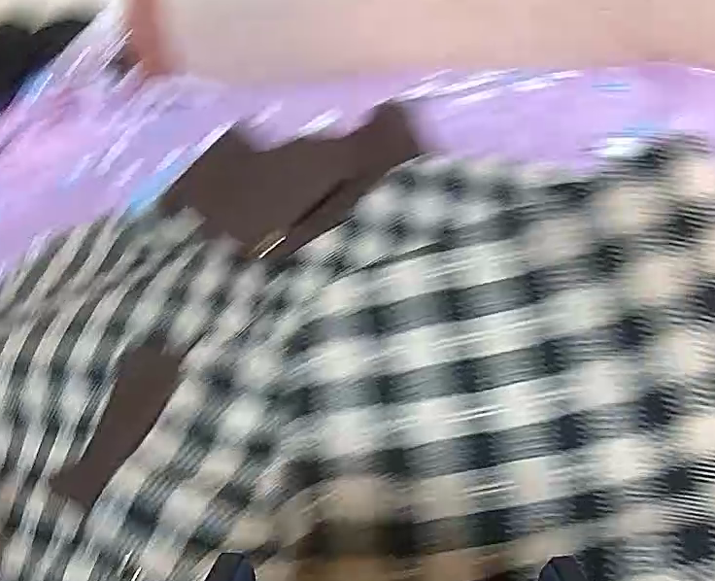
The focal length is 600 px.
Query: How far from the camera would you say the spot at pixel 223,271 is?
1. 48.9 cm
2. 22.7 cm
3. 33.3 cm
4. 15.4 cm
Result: 3
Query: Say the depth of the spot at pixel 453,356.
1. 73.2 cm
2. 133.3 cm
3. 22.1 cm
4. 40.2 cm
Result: 3
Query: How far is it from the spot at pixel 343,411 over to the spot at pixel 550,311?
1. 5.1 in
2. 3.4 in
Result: 2
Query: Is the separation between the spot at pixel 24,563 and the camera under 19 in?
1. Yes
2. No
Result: 1
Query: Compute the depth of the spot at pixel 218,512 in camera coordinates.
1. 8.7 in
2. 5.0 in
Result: 1
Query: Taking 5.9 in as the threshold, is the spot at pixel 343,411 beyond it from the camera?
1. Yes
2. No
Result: 1
